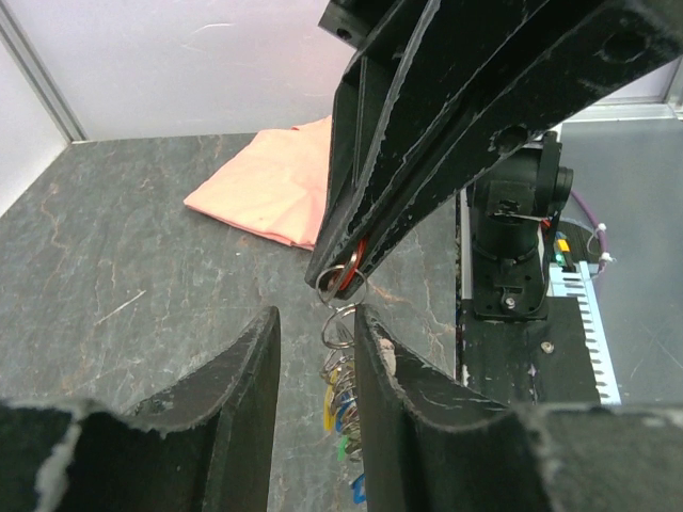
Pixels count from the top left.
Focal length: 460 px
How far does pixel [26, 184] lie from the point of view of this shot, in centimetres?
around 76.9cm

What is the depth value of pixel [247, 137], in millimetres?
around 770mm

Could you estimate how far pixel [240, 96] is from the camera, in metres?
around 0.777m

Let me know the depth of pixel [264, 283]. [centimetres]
around 53.9cm

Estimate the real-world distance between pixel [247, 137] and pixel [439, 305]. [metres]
around 0.461m

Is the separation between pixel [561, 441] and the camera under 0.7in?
no

